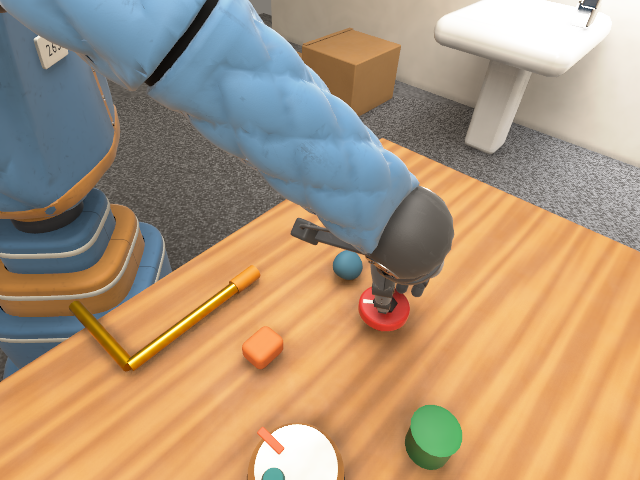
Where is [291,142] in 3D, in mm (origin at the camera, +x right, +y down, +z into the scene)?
(-15, -53, 226)

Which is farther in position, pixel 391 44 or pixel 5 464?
pixel 391 44

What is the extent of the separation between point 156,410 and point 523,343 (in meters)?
0.459

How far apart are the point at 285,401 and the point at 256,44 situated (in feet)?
1.287

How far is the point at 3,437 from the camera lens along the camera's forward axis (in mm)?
435

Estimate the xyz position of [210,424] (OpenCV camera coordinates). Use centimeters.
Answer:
(-11.9, 20.1, 45.5)

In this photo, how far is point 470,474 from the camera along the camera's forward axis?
0.430 meters

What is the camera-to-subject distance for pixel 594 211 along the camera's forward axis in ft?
6.470

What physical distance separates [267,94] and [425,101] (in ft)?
9.089

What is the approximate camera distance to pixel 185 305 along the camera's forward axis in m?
0.568

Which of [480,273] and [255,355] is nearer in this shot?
[255,355]

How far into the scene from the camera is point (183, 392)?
0.479 metres

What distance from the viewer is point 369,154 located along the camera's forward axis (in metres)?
0.249

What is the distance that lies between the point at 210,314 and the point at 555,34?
1834 mm

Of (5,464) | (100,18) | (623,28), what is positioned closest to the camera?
(100,18)

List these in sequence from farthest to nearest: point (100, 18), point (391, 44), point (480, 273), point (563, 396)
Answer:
1. point (391, 44)
2. point (480, 273)
3. point (563, 396)
4. point (100, 18)

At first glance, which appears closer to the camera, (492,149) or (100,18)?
(100,18)

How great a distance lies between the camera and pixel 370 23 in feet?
9.473

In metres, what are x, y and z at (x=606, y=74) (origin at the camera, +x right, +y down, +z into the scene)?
(1.479, -0.854, 2.157)

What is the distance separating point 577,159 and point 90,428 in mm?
2578

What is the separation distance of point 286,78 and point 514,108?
2.264 meters

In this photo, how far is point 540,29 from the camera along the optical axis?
1.732m

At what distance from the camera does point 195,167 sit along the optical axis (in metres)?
2.086
